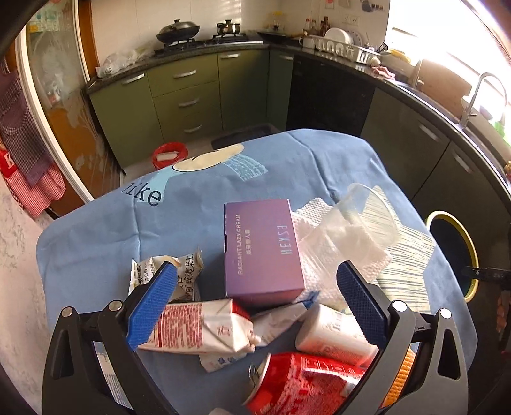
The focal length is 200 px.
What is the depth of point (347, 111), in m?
0.835
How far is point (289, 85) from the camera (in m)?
1.117
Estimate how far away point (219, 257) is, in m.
0.211
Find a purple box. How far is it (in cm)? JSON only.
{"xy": [263, 268], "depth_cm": 12.9}
